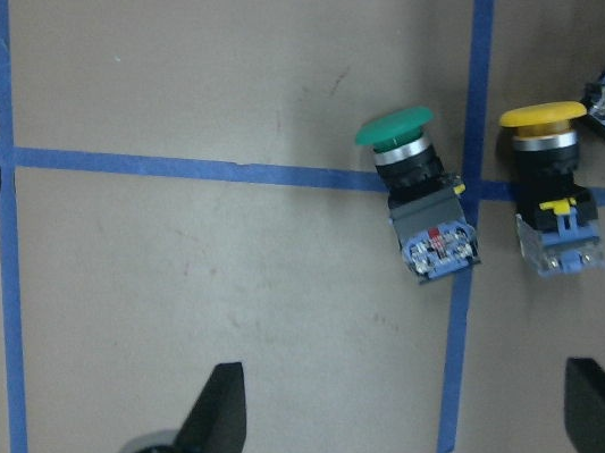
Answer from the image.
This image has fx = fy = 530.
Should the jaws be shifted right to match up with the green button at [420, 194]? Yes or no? yes
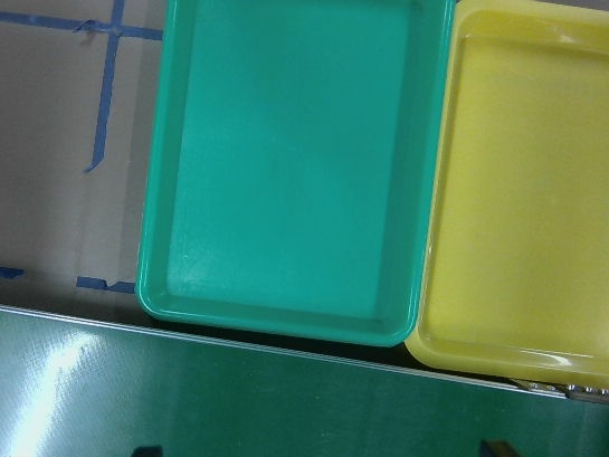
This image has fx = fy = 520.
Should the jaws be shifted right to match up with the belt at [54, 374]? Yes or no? no
